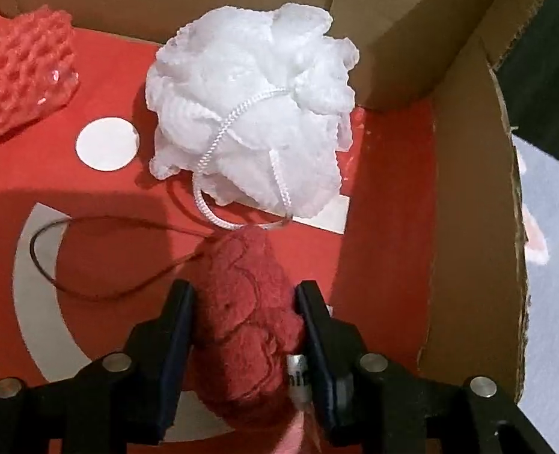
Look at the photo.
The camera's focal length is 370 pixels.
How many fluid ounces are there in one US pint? There are 16 US fluid ounces in one US pint.
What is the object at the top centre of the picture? A white mesh bath pouf
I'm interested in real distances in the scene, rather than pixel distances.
How far is the point at (235, 170) from the point at (354, 167)? Tell me briefly. Close to 8.0 cm.
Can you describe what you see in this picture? Two black gripper fingers are around a dark red mesh pouf in a cardboard box with a red and white bottom, with a white pouf and part of another red one nearby.
Is it more than 20 cm from the camera to the point at (452, 351)? Yes or no? No.
How far is the point at (488, 20) away from the white bath pouf at (252, 115)? Tell me briefly. Straight line: 11.7 cm.
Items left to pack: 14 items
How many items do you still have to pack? I still have 14 items to pack.
Find the distance between the white bath pouf at (252, 115) and the camera. Tell me briefly. 12.2 cm from the camera.
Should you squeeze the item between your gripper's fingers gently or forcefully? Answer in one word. Gently
